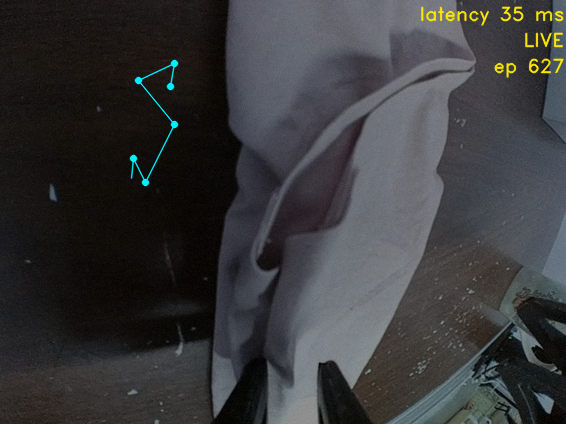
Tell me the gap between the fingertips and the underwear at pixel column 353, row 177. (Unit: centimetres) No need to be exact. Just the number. 7
